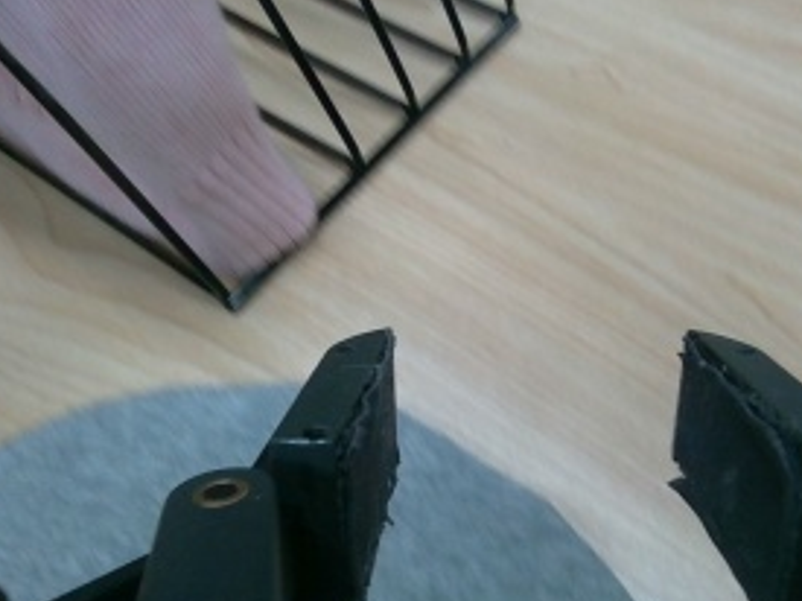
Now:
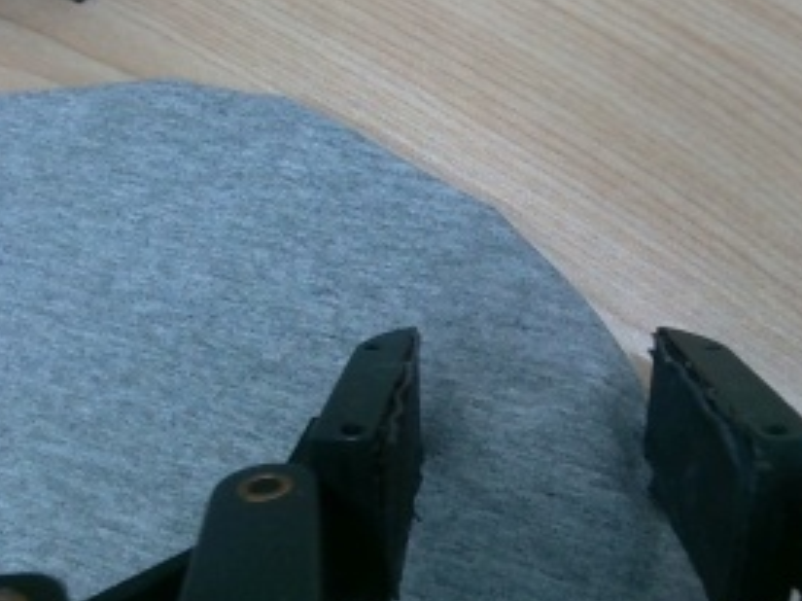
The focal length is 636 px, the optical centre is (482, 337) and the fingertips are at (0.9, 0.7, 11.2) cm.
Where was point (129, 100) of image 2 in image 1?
[277, 401]
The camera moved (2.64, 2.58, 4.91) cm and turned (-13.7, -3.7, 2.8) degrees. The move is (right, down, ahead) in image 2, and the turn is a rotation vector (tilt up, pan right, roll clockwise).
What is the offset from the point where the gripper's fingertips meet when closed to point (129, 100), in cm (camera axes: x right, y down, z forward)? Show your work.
In image 1: (277, 401)
Lens distortion: small
With the camera's turn undone = (277, 401) rotated by (13.7, 3.7, -2.8) degrees = (321, 257)
Disparity in x = 321 - 129 = 192 px
Pixels from centre = 321 - 482 = -161 px
Depth = (focal length * move right - pixels from centre * move ahead) / disparity = (636 * 2.64 - (-161) * 4.91) / 192 = (1679.04 - (-790.51)) / 192 = 2469.55 / 192 = 12.9 cm
Right of the camera = (x - centre x) * depth / focal length = (129 - 482) * 12.9 / 636 = -7.2 cm
Down from the camera = (y - centre y) * depth / focal length = (100 - 337) * 12.9 / 636 = -4.8 cm
Offset = (right, down, depth) - fingertips = (-7.2, -4.8, 12.9) - (0.9, 0.7, 11.2) = (-8.1, -5.5, 1.7) cm
Between the fingers? no
